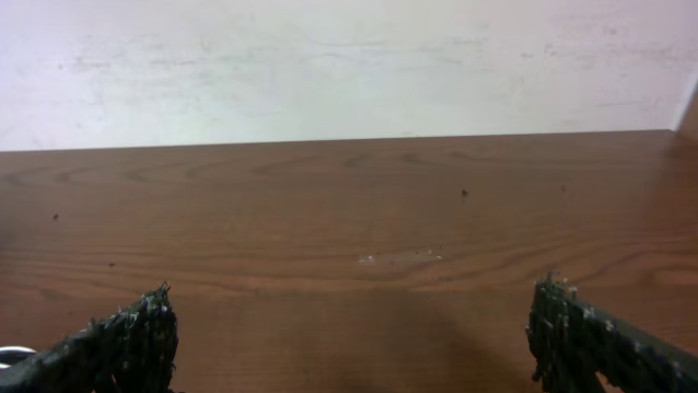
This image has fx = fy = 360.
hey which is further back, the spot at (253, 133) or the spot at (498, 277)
the spot at (253, 133)
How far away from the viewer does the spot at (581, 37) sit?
538 millimetres
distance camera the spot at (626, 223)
382 millimetres
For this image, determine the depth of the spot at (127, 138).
606 millimetres
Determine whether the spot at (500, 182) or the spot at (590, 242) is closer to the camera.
the spot at (590, 242)
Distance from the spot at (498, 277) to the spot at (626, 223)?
178 millimetres
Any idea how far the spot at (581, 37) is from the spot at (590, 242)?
357 millimetres
